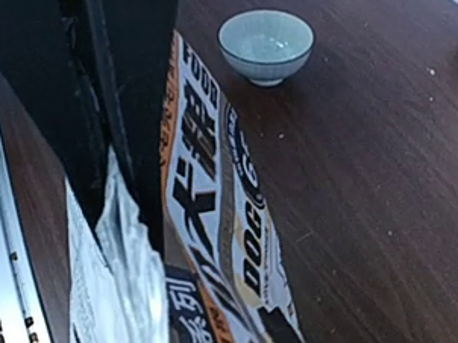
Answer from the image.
object width the small white bowl near column 264, row 44: 10 cm
